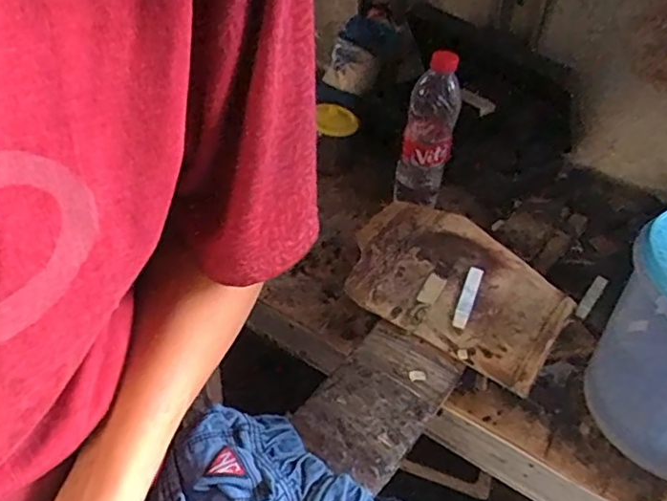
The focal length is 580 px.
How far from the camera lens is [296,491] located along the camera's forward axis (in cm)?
43.2

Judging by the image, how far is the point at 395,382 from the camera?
0.531 meters

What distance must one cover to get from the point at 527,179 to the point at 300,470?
1.685 ft

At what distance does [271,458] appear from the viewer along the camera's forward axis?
0.450m

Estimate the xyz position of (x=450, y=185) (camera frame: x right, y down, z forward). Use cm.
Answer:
(16.0, -8.9, 80.3)

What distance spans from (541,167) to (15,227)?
2.324ft

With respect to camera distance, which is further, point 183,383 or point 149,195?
point 183,383

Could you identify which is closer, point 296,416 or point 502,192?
point 296,416

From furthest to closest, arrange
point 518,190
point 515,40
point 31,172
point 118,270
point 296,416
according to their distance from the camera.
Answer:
point 515,40
point 518,190
point 296,416
point 118,270
point 31,172

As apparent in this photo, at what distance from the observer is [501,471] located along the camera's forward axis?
23.68 inches

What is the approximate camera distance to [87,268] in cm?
25.5

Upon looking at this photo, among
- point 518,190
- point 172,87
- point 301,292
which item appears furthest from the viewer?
point 518,190

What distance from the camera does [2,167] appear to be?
0.200 m

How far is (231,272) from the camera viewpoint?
0.339 metres

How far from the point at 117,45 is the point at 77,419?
208 mm

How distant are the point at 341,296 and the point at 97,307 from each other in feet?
1.385

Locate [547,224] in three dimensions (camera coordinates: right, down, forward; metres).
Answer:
(0.263, -0.032, 0.723)

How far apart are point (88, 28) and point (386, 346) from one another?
417mm

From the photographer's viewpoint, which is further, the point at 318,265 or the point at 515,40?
the point at 515,40

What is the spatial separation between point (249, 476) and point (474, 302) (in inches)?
11.41

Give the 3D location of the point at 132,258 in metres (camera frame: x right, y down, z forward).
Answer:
(-0.095, 0.004, 0.275)

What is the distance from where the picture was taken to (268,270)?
1.158 feet

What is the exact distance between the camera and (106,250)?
259 mm
